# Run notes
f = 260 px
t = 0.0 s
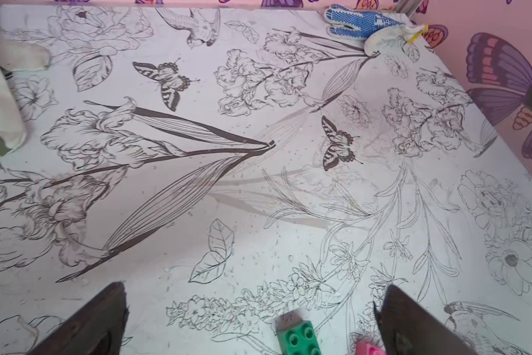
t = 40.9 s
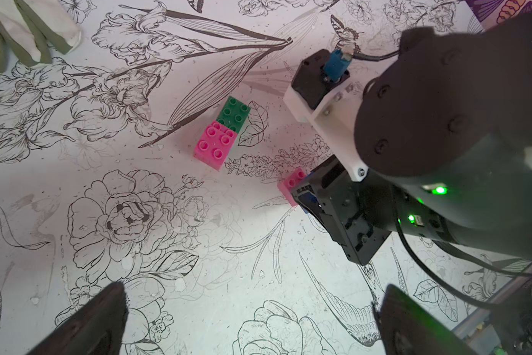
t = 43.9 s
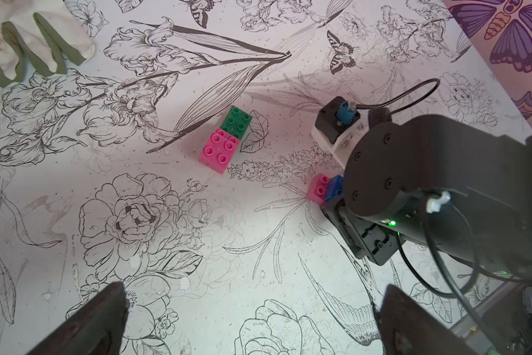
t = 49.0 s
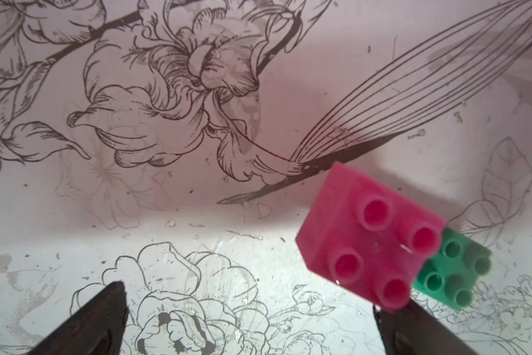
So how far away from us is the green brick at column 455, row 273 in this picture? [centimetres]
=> 11.4 centimetres
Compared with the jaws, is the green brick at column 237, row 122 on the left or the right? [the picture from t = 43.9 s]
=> left
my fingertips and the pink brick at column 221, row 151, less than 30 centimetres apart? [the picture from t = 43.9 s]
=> yes
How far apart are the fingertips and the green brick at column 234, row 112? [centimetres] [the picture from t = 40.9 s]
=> 24.3 centimetres
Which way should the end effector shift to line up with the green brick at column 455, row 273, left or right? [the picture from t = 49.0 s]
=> right
